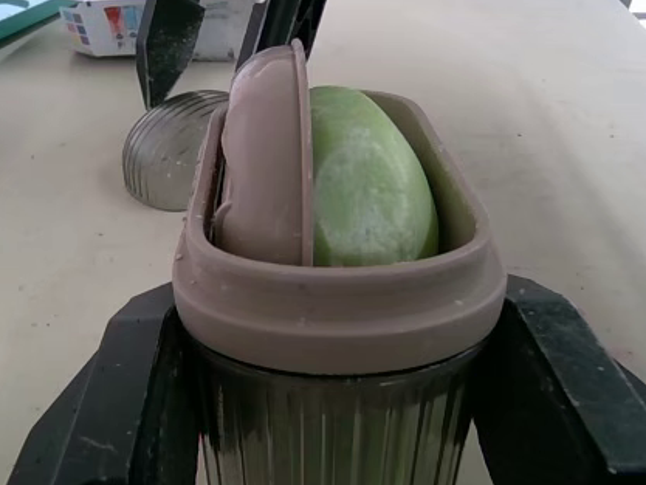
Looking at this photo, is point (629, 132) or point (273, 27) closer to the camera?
point (273, 27)

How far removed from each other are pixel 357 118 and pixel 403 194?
16 millimetres

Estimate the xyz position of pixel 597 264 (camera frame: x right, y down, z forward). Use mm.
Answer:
(95, 7, 219)

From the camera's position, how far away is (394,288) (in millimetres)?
66

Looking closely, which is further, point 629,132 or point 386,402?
point 629,132

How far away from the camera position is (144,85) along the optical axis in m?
0.252

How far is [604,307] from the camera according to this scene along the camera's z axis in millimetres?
201

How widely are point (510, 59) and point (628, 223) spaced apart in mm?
179

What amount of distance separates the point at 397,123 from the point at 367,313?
0.041m

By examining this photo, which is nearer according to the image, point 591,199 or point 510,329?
point 510,329

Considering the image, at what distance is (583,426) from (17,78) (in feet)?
1.171

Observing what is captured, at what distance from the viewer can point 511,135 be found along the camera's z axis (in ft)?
0.976

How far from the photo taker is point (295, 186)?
2.92 inches

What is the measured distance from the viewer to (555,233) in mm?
233

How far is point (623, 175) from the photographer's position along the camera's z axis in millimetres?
271

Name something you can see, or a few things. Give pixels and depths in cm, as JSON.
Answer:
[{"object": "soap", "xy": [367, 183], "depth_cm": 7.4}, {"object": "case", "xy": [336, 307], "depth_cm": 6.3}, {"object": "pinkish insert", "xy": [267, 151], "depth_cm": 7.7}]

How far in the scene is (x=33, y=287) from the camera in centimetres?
19.3

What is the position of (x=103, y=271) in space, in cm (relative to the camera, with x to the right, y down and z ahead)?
(-7.5, 1.0, 20.1)
